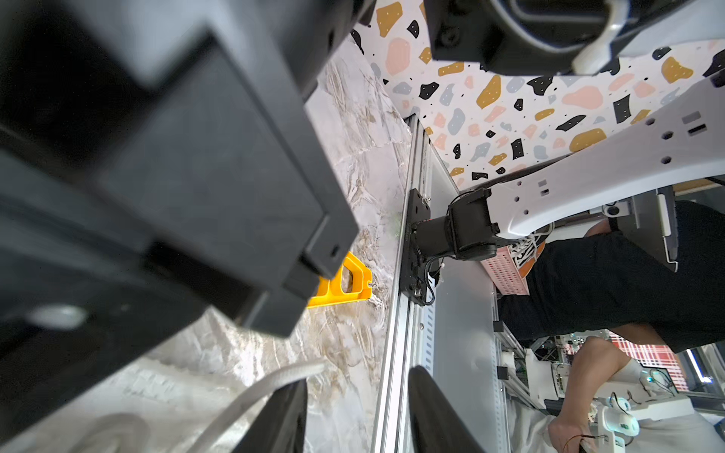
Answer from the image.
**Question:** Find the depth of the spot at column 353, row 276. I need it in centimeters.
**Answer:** 30.6 centimeters.

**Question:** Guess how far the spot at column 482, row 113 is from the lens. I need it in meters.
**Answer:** 0.561 meters.

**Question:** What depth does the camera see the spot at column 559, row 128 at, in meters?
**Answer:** 0.554 meters.

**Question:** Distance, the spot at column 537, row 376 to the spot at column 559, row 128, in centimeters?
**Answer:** 71.9 centimeters.

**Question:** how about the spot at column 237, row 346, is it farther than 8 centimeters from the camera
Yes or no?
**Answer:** Yes.

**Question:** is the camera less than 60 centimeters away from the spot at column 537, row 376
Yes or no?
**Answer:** No.

